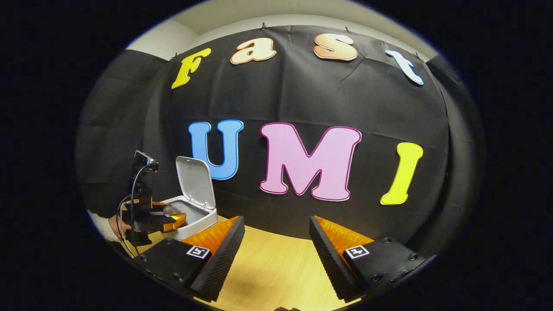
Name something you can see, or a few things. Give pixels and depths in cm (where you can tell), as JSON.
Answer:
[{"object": "bin", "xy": [201, 218]}, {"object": "bare wooden desktop", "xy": [272, 263], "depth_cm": 42.0}, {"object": "cable", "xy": [131, 194]}]

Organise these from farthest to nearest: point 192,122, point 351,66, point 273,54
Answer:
point 192,122 → point 273,54 → point 351,66

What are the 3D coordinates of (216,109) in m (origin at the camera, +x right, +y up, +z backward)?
(-0.276, 0.250, -0.547)

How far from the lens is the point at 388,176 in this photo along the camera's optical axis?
0.40m

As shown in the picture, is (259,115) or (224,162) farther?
(224,162)

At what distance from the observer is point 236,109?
0.52 meters

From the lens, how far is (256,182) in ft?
1.85

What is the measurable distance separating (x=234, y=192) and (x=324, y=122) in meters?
0.52

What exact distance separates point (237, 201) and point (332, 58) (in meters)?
0.84

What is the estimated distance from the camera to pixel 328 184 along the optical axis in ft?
1.53

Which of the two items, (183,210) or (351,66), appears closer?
(351,66)

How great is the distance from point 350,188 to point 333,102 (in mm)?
352

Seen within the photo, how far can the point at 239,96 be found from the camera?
0.51m

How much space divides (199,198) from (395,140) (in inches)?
29.54

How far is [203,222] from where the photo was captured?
1.096 ft

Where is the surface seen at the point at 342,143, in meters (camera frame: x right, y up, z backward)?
(0.213, 0.059, -0.422)

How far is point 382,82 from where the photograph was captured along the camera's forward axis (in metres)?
0.34

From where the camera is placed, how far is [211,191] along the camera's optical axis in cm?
39.5
